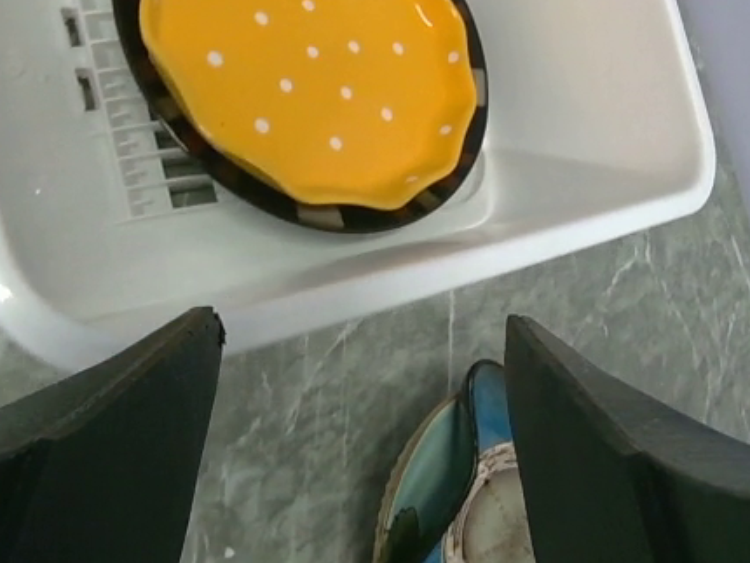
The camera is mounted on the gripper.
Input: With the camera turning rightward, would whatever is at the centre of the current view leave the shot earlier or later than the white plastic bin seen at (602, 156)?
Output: earlier
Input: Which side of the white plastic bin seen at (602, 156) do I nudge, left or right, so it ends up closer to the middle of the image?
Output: right
